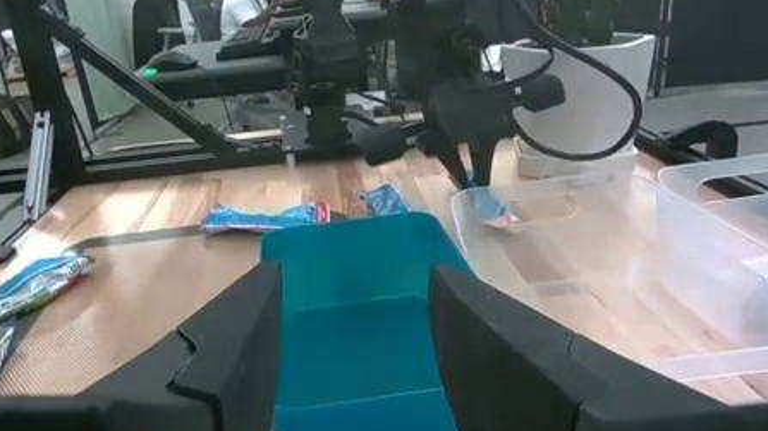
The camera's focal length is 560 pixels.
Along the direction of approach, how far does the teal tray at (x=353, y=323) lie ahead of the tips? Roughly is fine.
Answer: 25 cm
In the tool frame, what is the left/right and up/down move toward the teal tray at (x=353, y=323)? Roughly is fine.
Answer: 3 cm to the right and 18 cm down
